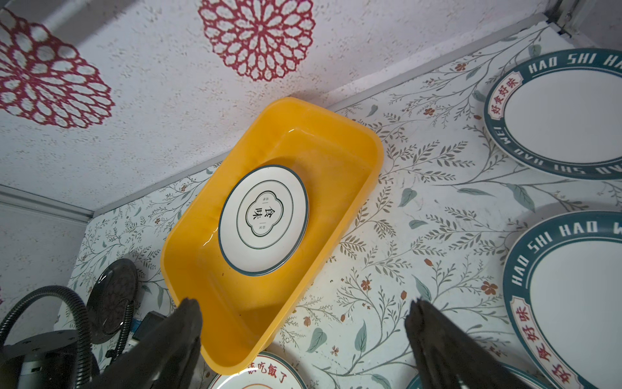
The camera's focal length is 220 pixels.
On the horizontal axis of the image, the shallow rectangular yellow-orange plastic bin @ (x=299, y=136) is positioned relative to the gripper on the left.
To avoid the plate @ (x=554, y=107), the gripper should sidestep left.
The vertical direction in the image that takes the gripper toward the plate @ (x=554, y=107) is up.
